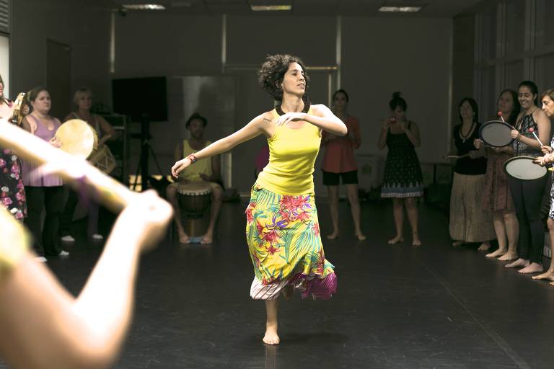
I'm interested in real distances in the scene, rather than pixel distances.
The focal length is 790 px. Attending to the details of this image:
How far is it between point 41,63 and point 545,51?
519 centimetres

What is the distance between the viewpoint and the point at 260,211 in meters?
4.01

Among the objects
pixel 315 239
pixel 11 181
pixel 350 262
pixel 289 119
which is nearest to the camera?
pixel 289 119

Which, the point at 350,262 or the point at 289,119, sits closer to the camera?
the point at 289,119

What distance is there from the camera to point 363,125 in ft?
42.9

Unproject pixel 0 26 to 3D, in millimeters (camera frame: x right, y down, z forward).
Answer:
(-2441, -1397, 6945)

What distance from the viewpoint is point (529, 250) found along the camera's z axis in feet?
21.4

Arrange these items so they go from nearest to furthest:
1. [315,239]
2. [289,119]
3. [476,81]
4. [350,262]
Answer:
1. [289,119]
2. [315,239]
3. [350,262]
4. [476,81]

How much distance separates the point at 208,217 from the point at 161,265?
124 inches

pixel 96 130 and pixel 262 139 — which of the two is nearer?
pixel 96 130

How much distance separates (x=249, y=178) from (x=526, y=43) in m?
5.71

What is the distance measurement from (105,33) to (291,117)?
9.33m

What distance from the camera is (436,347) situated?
4.07m

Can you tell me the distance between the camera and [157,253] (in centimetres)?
707

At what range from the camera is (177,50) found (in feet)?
42.8

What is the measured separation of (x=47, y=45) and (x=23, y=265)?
8.25 metres

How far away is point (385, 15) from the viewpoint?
1284 centimetres

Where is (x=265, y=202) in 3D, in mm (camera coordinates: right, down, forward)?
(-61, 90, 4008)

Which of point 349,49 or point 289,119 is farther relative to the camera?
point 349,49

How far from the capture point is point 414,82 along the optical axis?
1305 cm

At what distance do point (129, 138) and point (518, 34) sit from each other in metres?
5.19

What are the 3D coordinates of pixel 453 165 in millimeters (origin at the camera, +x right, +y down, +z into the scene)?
(2416, -262, 10781)

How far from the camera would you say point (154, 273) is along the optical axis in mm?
6113
